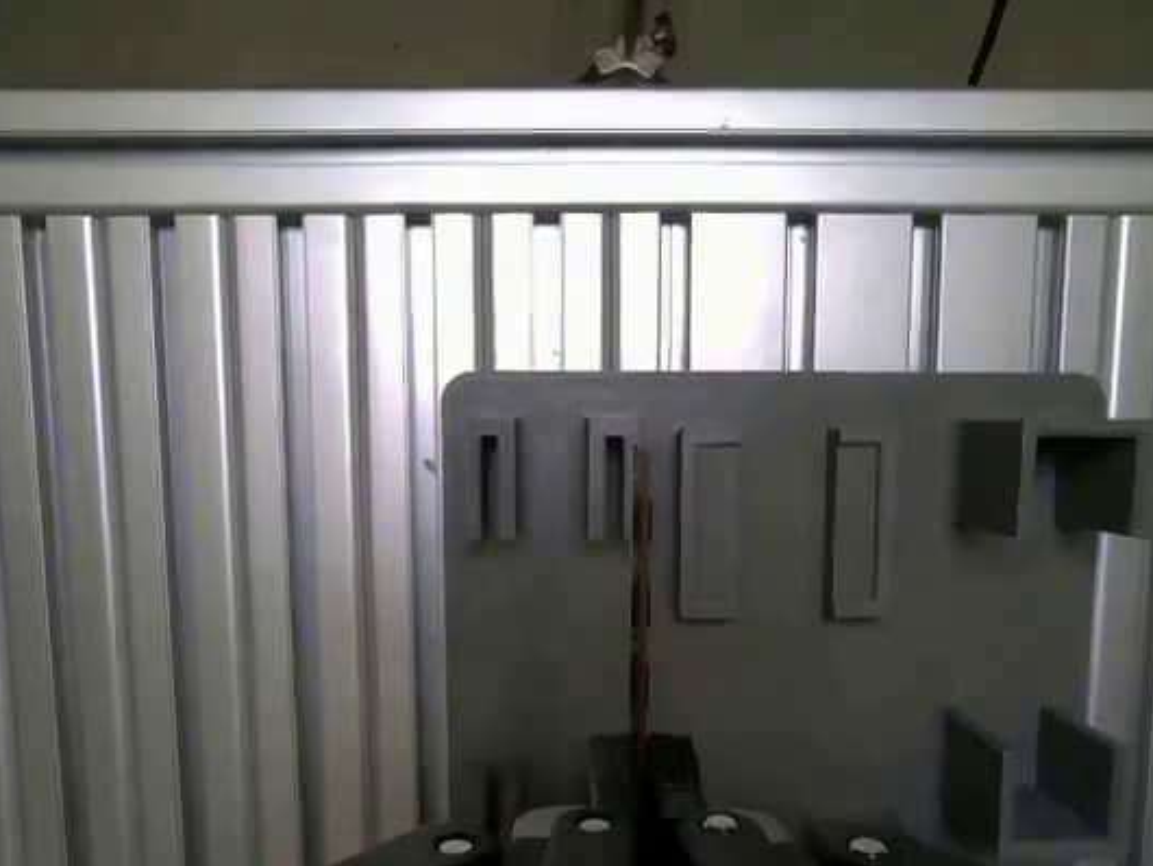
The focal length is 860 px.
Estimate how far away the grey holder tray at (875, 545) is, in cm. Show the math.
Actual span ≈ 20.5 cm
Edges: (446, 609), (1087, 618)
Span in the image = √((1087 − 446)² + (618 − 609)²) = 641 px
Distance = focal length × actual span ÷ span in the image = 860 × 20.5 ÷ 641 = 27.5 cm
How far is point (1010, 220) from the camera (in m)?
0.266
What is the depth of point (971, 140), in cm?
26.3
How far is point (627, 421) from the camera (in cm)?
24.3
